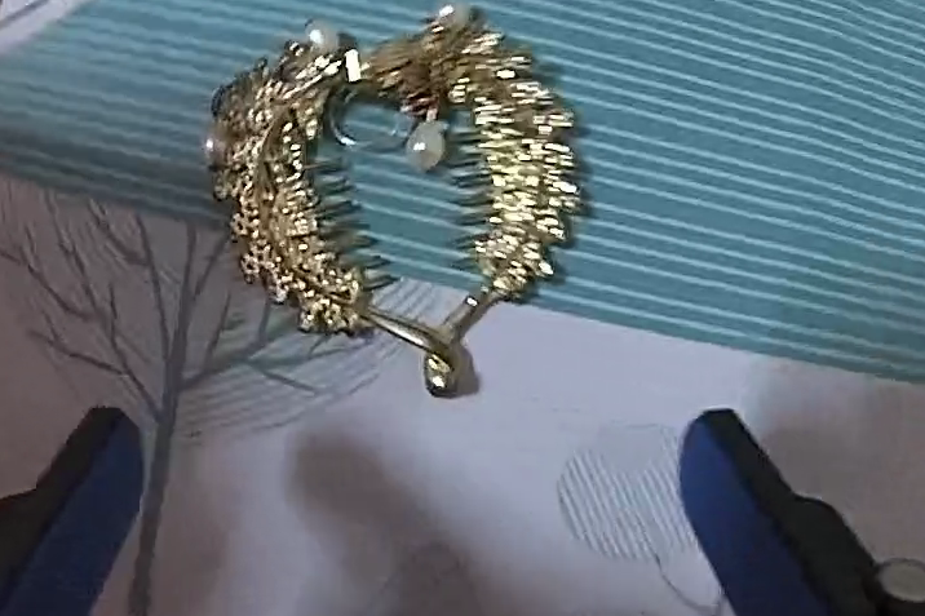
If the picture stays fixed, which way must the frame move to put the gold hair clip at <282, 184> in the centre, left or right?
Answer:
left
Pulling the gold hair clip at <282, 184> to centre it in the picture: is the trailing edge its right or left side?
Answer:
left
